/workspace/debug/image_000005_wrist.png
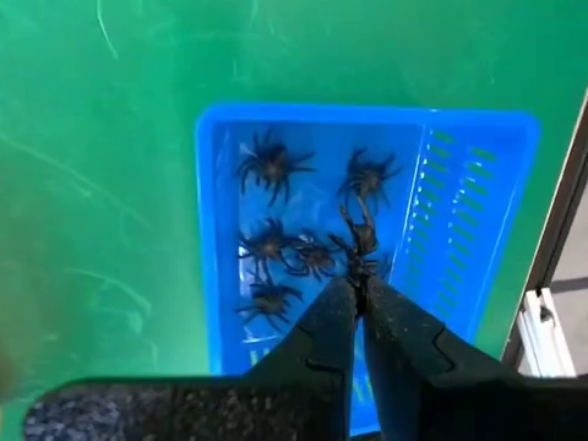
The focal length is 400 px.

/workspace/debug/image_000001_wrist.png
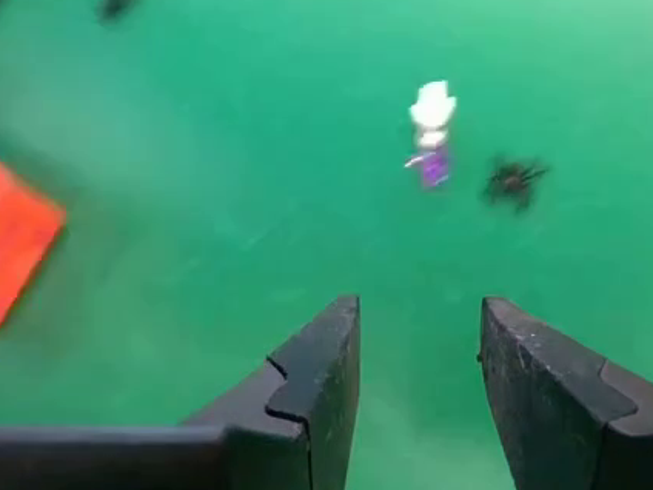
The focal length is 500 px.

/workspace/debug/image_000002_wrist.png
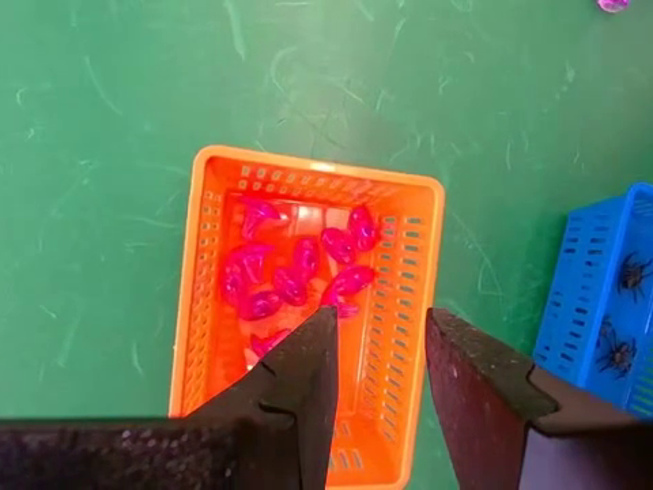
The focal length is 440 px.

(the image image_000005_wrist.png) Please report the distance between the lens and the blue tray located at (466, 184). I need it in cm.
16.0 cm
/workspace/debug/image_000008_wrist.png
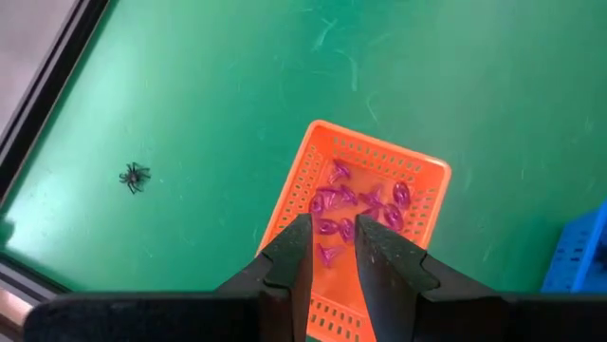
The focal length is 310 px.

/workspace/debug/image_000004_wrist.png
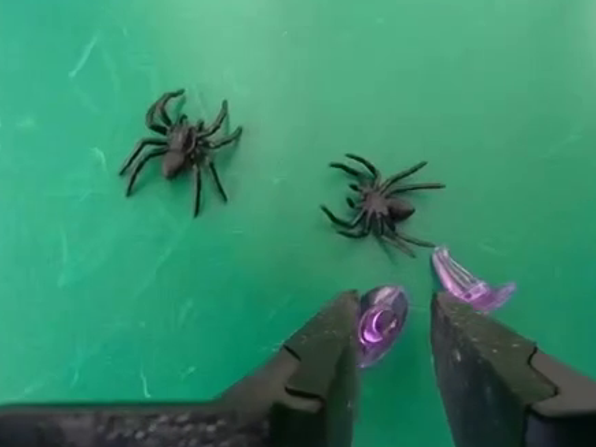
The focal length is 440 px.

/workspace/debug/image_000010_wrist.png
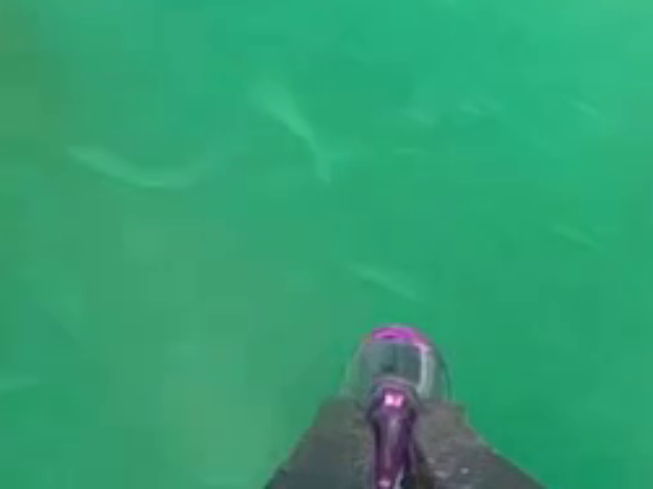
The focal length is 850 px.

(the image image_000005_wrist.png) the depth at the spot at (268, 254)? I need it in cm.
18.9 cm
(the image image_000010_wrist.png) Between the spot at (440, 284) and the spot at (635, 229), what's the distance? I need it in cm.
5.4 cm
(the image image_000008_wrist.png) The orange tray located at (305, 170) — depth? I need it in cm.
25.6 cm
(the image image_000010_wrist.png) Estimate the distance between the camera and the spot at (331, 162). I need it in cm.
25.0 cm
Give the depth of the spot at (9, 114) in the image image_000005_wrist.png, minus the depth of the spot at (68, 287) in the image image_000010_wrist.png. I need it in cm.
-11.0 cm
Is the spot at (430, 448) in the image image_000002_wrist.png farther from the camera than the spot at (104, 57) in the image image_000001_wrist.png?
no
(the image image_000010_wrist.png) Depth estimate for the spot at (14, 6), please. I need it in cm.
28.3 cm
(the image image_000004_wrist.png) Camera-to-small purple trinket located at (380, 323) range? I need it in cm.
11.5 cm
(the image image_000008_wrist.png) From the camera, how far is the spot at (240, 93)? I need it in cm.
32.3 cm
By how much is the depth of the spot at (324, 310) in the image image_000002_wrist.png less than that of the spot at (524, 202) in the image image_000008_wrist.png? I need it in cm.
16.1 cm
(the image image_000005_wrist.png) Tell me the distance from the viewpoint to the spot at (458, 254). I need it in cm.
16.7 cm
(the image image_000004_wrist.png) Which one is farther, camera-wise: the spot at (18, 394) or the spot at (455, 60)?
the spot at (455, 60)
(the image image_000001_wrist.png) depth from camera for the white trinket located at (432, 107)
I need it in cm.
26.5 cm
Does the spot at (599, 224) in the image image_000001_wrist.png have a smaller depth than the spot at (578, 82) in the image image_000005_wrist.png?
no
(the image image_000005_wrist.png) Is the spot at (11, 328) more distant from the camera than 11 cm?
yes
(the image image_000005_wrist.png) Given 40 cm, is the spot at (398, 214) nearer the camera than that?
yes
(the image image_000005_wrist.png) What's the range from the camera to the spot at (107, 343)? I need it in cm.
20.1 cm
